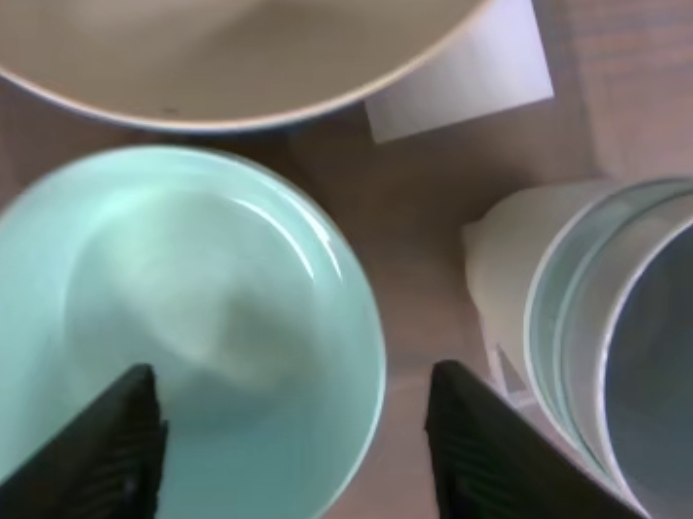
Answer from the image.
[request] How far is the fingertip position from the pale green cup in mm?
[reply] about 155 mm
